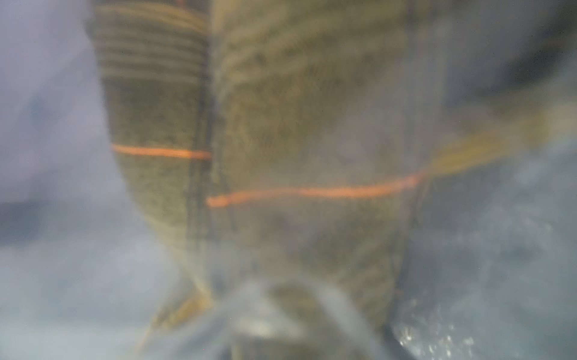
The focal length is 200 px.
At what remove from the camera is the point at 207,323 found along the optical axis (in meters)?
0.125

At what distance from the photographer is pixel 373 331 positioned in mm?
64

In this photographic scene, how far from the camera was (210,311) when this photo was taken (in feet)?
0.333

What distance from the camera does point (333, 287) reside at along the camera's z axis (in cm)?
9.0

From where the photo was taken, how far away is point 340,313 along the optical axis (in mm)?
84
